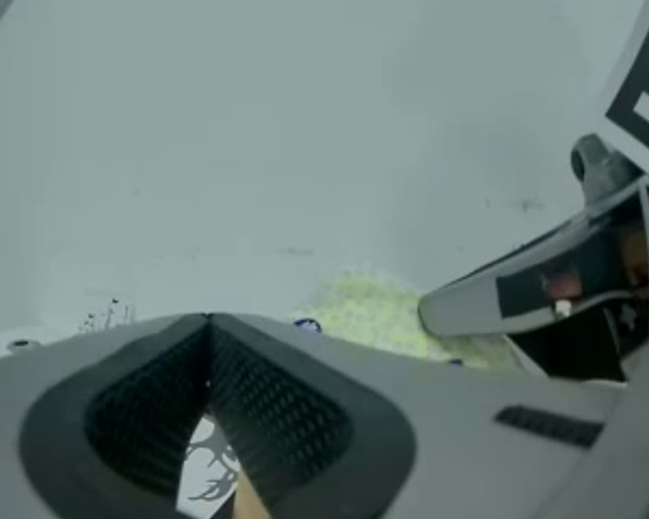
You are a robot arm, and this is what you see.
- What's the camera's distance to pixel x=57, y=156 (millimeters)?
- Around 510 mm.
- What depth would a depth sensor at the camera report for pixel x=148, y=176 (millimeters)?
- Around 467 mm.
- How far from the camera would you say pixel x=193, y=247 is (millimeters)?
- Around 462 mm.
